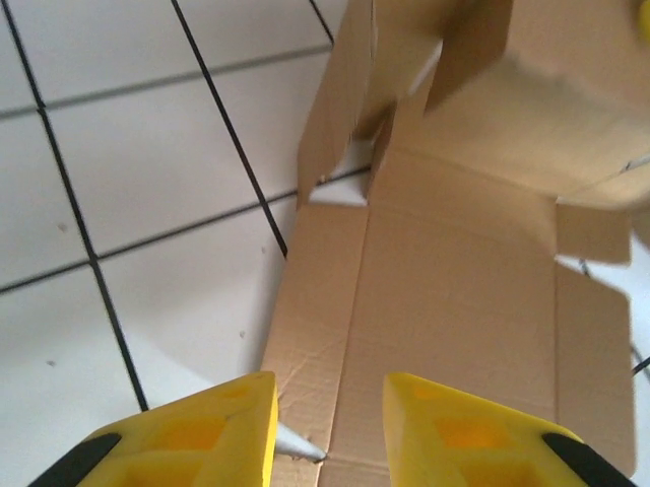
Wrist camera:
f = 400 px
### At which pixel can you see the box, and how far away, in inches?
(x=457, y=285), 10.3 in

